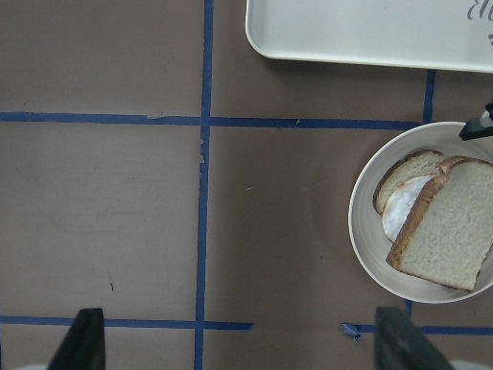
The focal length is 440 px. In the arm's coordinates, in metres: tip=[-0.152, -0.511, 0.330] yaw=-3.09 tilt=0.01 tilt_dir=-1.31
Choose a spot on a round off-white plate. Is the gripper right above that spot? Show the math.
Round off-white plate: pixel (372, 244)
Spot straight below the gripper: (215, 180)
Offset right in the image ≈ 0.170 m
Offset up in the image ≈ -0.074 m
Image right, in the arm's axes = (cos(yaw), sin(yaw)) = (cos(-3.09), sin(-3.09)) = (-0.999, -0.052)
Image up, in the arm's axes = (-sin(yaw), cos(yaw)) = (0.052, -0.999)
Move = offset right · image right + offset up · image up = 0.170 · (-0.999, -0.052) + (-0.074) · (0.052, -0.999) = (-0.174, 0.065) m
New position = tip + move = (-0.152, -0.511) + (-0.174, 0.065) = (-0.326, -0.446) m
Distance to move = √((-0.174)² + 0.065²) = 0.186 m
Lined up (within 0.02 m)? 0.186 ≥ 0.02, so no
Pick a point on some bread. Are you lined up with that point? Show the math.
Bread: pixel (451, 229)
Spot straight below the gripper: (215, 180)
Offset right in the image ≈ 0.239 m
Offset up in the image ≈ -0.049 m
Image right, in the arm's axes = (cos(yaw), sin(yaw)) = (cos(-3.09), sin(-3.09)) = (-0.999, -0.052)
Image up, in the arm's axes = (-sin(yaw), cos(yaw)) = (0.052, -0.999)
Move = offset right · image right + offset up · image up = 0.239 · (-0.999, -0.052) + (-0.049) · (0.052, -0.999) = (-0.241, 0.037) m
New position = tip + move = (-0.152, -0.511) + (-0.241, 0.037) = (-0.393, -0.474) m
Distance to move = √((-0.241)² + 0.037²) = 0.244 m
Lined up (within 0.02 m)? 0.244 ≥ 0.02, so no
